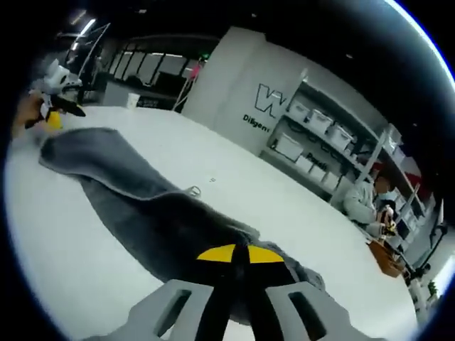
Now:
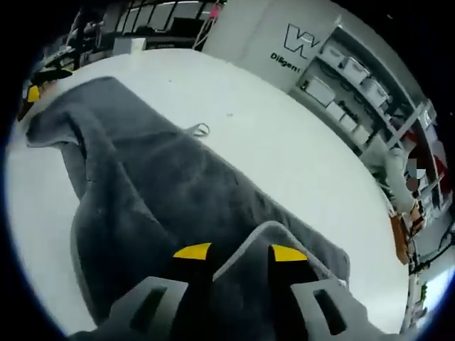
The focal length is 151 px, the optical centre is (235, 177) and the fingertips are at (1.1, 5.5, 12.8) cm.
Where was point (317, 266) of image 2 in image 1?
[293, 269]
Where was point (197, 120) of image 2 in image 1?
[190, 182]
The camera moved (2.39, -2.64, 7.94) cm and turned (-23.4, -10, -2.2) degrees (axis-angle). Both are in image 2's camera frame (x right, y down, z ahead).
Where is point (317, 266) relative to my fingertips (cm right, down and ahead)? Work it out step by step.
In image 1: (293, 269)
Lens distortion: too large to triangulate
Estimated depth ~ 15.1 cm
Right of the camera ~ 10.7 cm
Down from the camera ~ 11.6 cm
Offset = (right, down, depth) - fingertips = (10.7, 11.6, 15.1) - (1.1, 5.5, 12.8) = (9.6, 6.1, 2.3) cm
Is that point where the fingertips would close? no
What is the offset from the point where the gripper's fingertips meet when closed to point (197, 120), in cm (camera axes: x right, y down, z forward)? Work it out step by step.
In image 1: (190, 182)
Lens distortion: small
With the camera's turn undone = (190, 182) rotated by (23.4, 10, 2.2) degrees = (217, 117)
Parallax in x = 217 - 197 = 20 px
Pixels from centre = 217 - 235 = -18 px
Depth = (focal length * move right - pixels from centre * move ahead) / parallax = (151 * 2.39 - (-18) * 7.94) / 20 = (360.89 - (-142.92)) / 20 = 503.81 / 20 = 25.2 cm
Right of the camera ~ -6.7 cm
Down from the camera ~ -10.3 cm
Offset = (right, down, depth) - fingertips = (-6.7, -10.3, 25.2) - (1.1, 5.5, 12.8) = (-7.8, -15.8, 12.4) cm
Is that point where the fingertips would close? no
